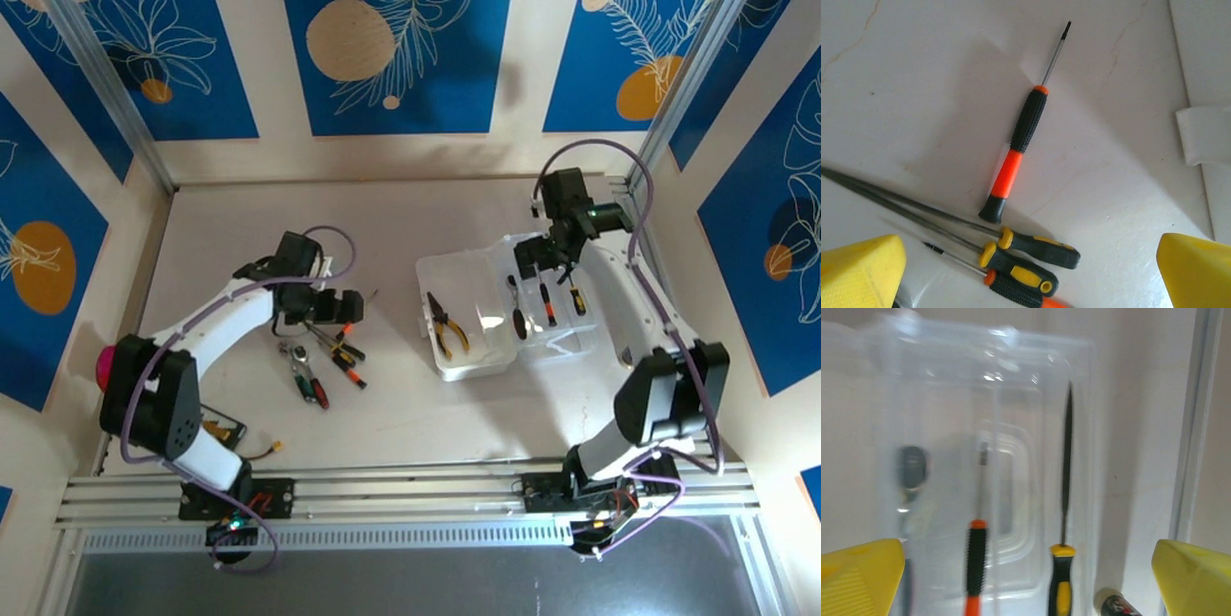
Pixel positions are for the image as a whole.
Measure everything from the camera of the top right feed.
How much space is there between your fingertips and the loose orange-and-black screwdriver seen at (1020, 138)?
=> 84 millimeters
